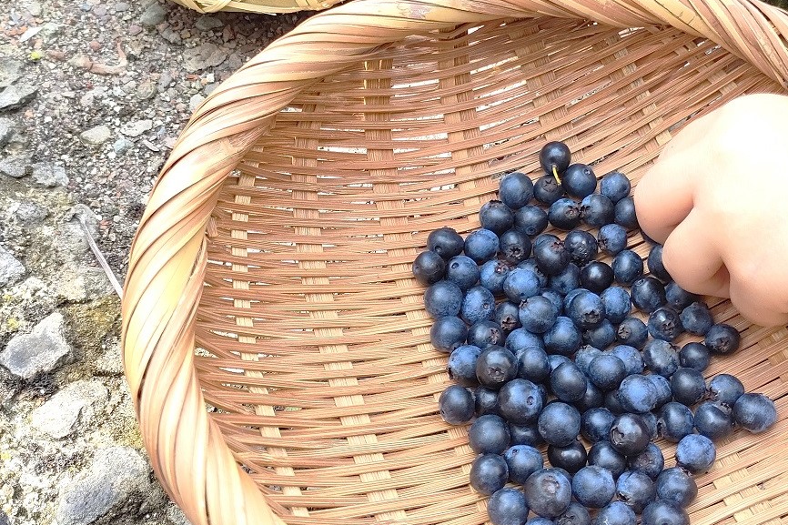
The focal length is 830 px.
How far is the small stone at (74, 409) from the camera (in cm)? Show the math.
Edge pixels: (36, 430), (106, 387)
Physical size ≈ 2.6 cm
Apparent size = sqrt((106 - 36)^2 + (430 - 387)^2) = 82 px
Depth = focal length * physical size / apparent size = 830 * 2.6 / 82 = 26.3 cm
